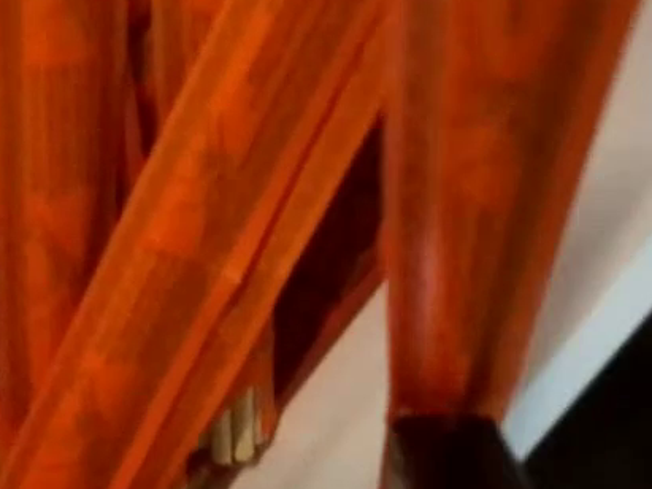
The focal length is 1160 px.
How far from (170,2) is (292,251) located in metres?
0.054

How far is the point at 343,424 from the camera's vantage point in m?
0.268

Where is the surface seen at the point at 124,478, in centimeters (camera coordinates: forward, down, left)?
(24.3, 5.0, 4.3)

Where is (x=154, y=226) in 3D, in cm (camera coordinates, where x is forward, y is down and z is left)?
(22.3, -0.3, 3.3)

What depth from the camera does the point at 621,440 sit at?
0.823 metres

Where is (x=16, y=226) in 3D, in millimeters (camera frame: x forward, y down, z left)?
(224, -4, 60)

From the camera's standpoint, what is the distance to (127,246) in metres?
0.224

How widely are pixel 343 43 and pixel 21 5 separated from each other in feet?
0.191

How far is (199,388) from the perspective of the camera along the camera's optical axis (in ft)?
0.795

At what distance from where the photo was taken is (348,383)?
0.896 ft

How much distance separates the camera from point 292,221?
0.235m

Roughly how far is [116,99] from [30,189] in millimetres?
24

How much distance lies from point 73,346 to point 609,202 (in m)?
0.109

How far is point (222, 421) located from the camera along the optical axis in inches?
10.70

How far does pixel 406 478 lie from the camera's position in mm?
150

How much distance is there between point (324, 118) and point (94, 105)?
4.4 centimetres

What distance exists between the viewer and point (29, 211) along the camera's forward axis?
0.223m
